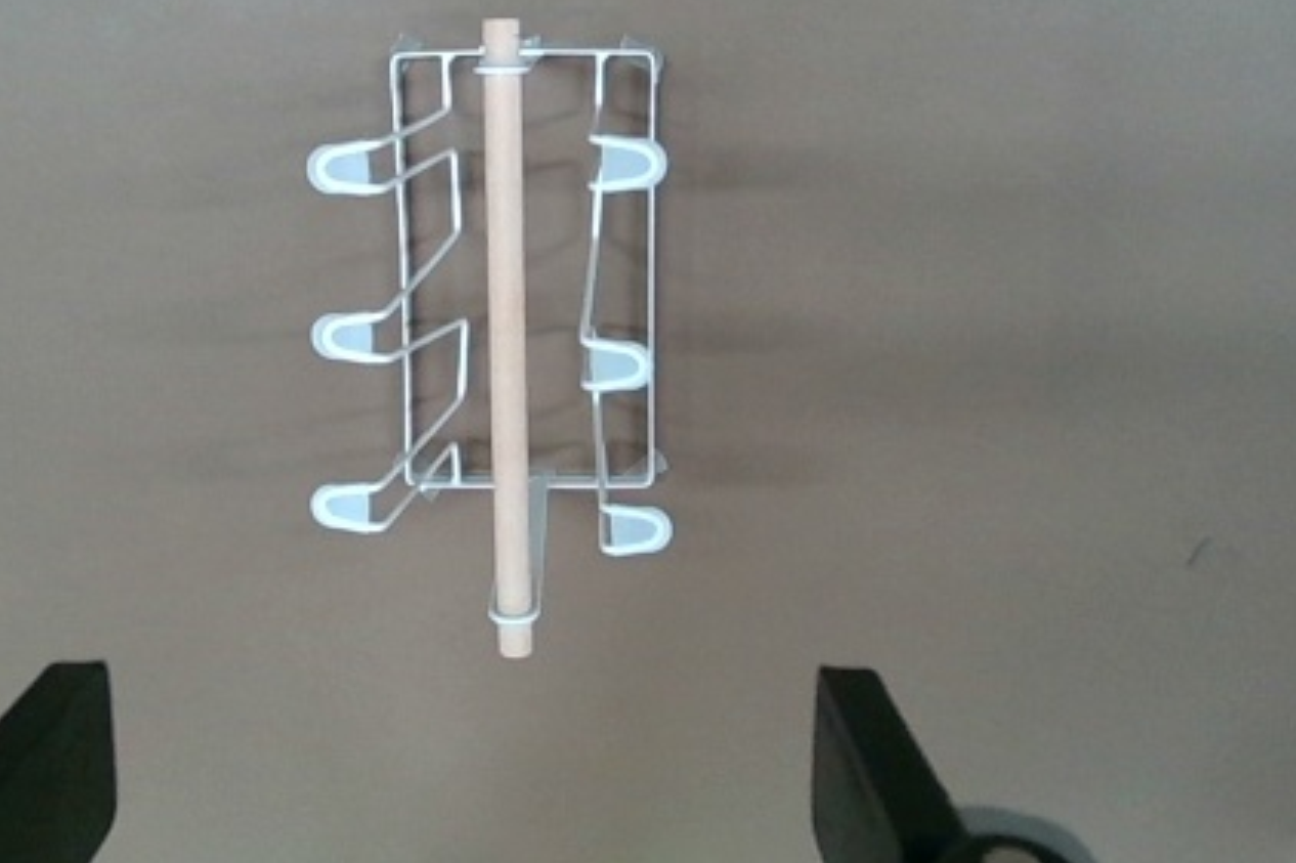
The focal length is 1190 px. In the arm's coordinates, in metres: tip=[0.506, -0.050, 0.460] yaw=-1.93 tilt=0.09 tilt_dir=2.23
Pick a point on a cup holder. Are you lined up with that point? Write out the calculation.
Cup holder: at (495, 308)
Where the gripper would land: (560, 262)
Gap right in the image ≈ -0.018 m
Gap up in the image ≈ 0.008 m (measured in the arm's xy plane; from this camera angle, the point appears below the landing spot)
Image right, in the arm's axes = (cos(yaw), sin(yaw)) = (cos(-1.93), sin(-1.93)) = (-0.352, -0.936)
Image up, in the arm's axes = (-sin(yaw), cos(yaw)) = (0.936, -0.352)
Move = gap right * image right + gap up * image up = -0.018 * (-0.352, -0.936) + 0.008 * (0.936, -0.352) = (0.014, 0.014) m
Goal = tip + move = (0.506, -0.050) + (0.014, 0.014) = (0.520, -0.036) m
Length of the move = sqrt(0.014^2 + 0.014^2) = 0.01980 m
Lined up (within 0.02 m)? 0.01980 < 0.02, so yes
